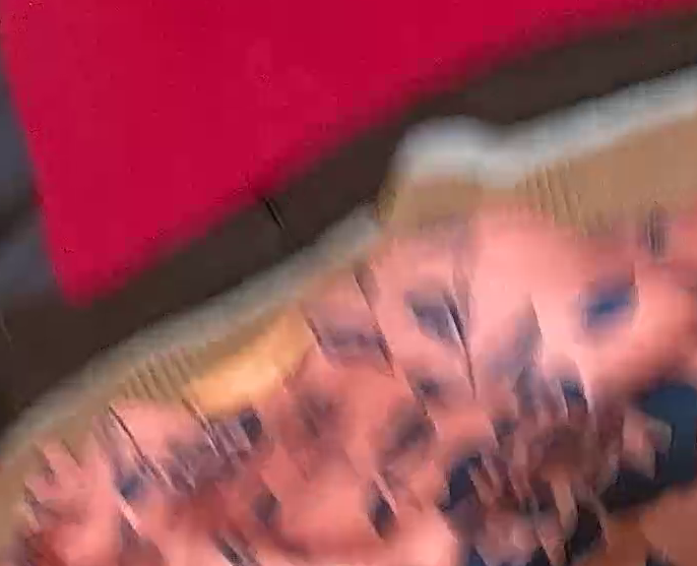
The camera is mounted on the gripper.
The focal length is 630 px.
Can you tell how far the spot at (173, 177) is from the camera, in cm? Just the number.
49.3
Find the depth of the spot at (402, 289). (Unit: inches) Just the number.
8.8
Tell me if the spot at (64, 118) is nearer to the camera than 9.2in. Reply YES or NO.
NO
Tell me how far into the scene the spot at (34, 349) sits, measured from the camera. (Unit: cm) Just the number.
59.5
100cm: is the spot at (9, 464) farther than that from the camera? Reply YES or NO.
NO
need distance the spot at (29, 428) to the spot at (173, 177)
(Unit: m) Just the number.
0.343
